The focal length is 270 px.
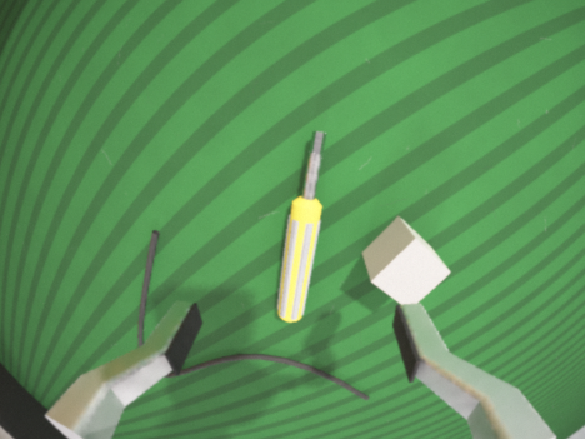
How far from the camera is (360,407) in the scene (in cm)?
20.4

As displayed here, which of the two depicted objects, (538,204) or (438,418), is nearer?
(538,204)

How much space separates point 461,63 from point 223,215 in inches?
5.94

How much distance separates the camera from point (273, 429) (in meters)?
0.229

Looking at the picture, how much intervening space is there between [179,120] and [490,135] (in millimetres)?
166

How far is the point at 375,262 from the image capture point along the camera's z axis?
0.129 m

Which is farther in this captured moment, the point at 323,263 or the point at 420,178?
the point at 323,263

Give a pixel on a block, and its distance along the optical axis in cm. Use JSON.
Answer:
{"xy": [404, 264], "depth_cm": 11.7}

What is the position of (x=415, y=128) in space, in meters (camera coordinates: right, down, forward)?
(0.060, -0.047, 0.122)

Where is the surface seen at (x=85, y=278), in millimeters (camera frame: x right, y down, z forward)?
(-168, 42, 175)

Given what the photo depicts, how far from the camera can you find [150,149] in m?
0.137

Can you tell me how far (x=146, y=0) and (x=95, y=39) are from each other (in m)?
0.040

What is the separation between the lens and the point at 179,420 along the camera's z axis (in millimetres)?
244

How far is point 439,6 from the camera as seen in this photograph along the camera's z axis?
0.317ft

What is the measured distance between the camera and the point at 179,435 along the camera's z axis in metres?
0.264

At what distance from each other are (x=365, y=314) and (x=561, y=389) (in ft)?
1.294

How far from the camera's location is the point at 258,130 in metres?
0.130

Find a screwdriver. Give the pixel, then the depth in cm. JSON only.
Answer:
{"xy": [301, 238], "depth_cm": 13.2}

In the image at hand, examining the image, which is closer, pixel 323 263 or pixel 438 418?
pixel 323 263
